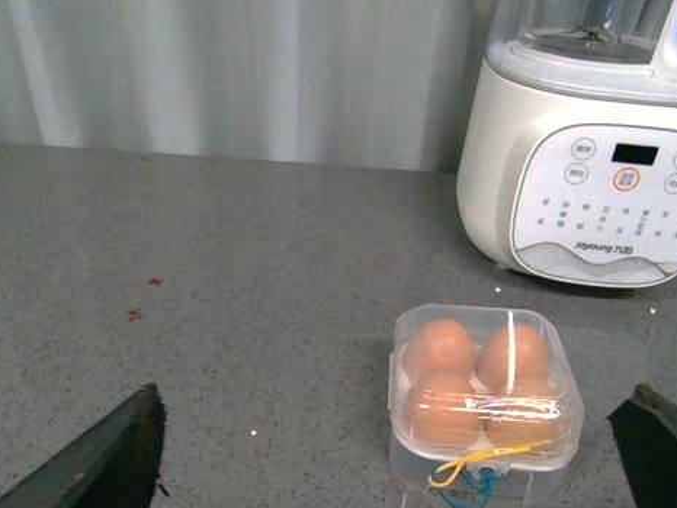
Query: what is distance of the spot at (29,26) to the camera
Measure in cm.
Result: 66.8
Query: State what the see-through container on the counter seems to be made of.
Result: Clear plastic
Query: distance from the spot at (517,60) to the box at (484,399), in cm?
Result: 28.0
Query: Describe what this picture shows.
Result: A clear container of brown eggs sits on a speckled grey surface near a white kitchen appliance, with dark gripper fingers at the lower edges and a pale curtain behind.
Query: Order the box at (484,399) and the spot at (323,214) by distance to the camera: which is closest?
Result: box at (484,399)
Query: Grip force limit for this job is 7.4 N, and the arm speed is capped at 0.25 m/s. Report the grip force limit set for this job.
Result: The grip force limit is 7.4 N.
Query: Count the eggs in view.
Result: Four eggs
